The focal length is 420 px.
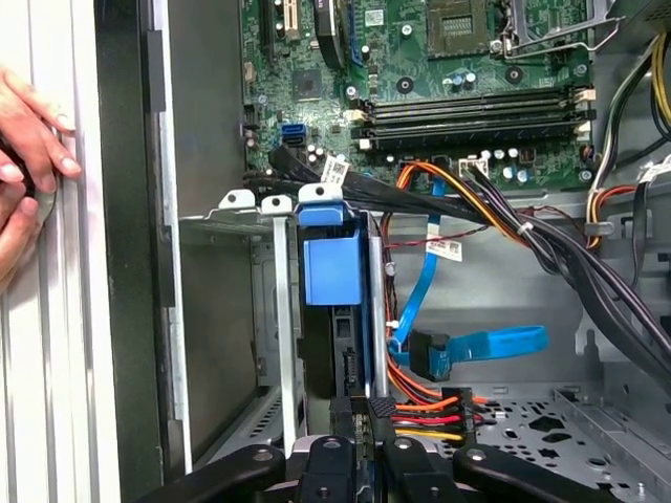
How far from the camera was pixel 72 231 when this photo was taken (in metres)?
0.355

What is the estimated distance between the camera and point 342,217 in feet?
0.531

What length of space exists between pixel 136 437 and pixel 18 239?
0.835 ft

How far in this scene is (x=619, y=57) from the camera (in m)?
0.288

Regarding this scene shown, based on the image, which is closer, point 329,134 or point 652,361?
point 652,361

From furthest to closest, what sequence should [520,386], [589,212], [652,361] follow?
[520,386]
[589,212]
[652,361]

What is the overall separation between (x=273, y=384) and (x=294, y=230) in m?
0.187

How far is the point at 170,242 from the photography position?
16.2cm

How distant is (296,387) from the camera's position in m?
0.172

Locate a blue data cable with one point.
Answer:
(472, 347)

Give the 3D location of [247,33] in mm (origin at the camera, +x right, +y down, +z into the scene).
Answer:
(-64, -168, 312)

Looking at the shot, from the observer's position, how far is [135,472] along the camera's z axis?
6.23 inches

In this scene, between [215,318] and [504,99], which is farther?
[504,99]

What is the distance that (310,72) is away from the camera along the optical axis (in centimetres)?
30.6

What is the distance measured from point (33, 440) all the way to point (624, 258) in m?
0.476

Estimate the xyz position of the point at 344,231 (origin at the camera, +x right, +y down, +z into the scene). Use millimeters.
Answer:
(5, -10, 171)

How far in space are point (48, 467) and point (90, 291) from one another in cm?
16.1

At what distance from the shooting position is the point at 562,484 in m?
0.095
